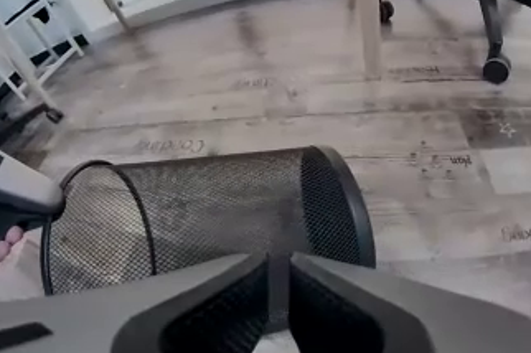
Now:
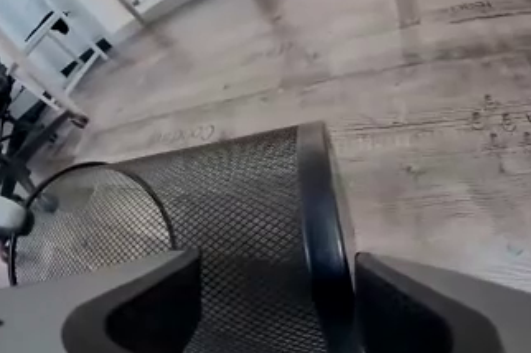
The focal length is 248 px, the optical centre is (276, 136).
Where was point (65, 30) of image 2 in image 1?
[45, 19]
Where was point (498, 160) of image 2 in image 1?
[426, 188]
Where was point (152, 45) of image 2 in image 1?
[134, 52]
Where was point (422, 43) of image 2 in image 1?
[380, 96]
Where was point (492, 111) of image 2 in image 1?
[425, 153]
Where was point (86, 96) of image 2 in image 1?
[58, 91]
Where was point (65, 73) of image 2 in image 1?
[35, 61]
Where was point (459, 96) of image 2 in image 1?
[402, 140]
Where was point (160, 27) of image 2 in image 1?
[144, 35]
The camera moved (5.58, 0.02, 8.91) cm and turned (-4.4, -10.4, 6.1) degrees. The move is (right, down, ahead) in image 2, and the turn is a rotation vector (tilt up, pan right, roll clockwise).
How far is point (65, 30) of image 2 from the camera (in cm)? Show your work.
Same point in image 1: (45, 19)
Lens distortion: too large to triangulate
Depth by eye ≈ 121.0 cm
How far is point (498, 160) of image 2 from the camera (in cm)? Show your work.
Same point in image 1: (426, 188)
Lens distortion: too large to triangulate
Depth by eye ≈ 22.3 cm
